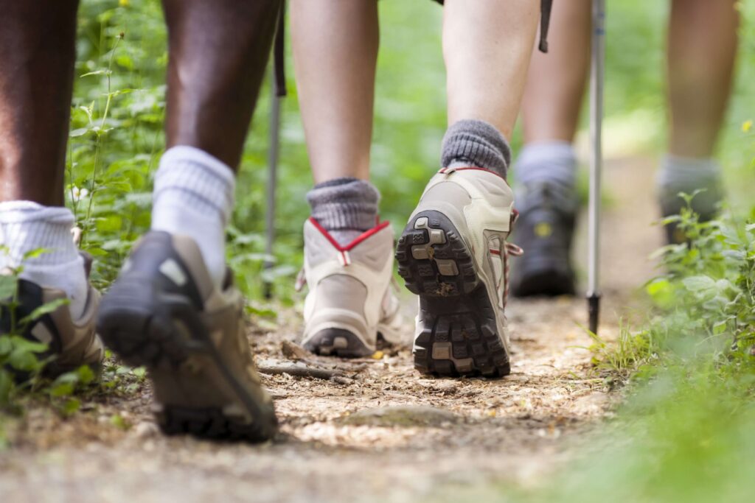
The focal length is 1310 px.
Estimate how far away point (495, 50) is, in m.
1.449
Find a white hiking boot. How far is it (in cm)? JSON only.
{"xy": [461, 272], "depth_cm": 136.1}
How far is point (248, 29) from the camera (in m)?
1.164
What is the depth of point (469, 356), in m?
1.445
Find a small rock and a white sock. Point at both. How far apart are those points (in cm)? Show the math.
Small rock: pixel (401, 417), depth: about 124.9 cm
White sock: pixel (195, 202), depth: about 113.8 cm
Offset in the image plane: about 26.9 cm
Depth offset = 124.9 - 113.8 = 11.1 cm
Straight-line distance = sqrt(offset in the image plane^2 + depth offset^2) = sqrt(26.9^2 + 11.1^2) = 29.1 cm
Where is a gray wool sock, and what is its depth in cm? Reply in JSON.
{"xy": [344, 207], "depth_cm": 162.8}
